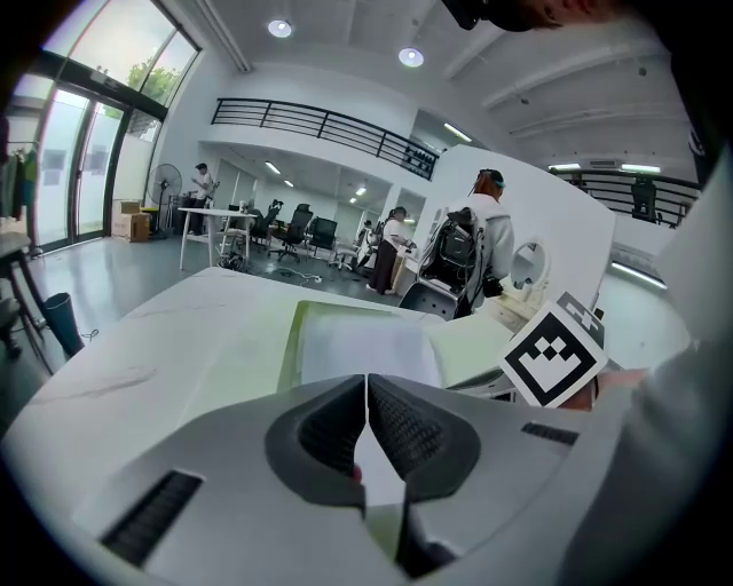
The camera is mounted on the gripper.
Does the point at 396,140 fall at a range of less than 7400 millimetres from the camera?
Yes.

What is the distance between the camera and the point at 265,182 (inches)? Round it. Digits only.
225

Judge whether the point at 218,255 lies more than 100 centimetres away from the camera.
Yes.

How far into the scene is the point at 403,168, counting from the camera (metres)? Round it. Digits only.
4.21

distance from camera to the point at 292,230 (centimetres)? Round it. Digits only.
329

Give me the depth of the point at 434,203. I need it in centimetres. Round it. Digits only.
410

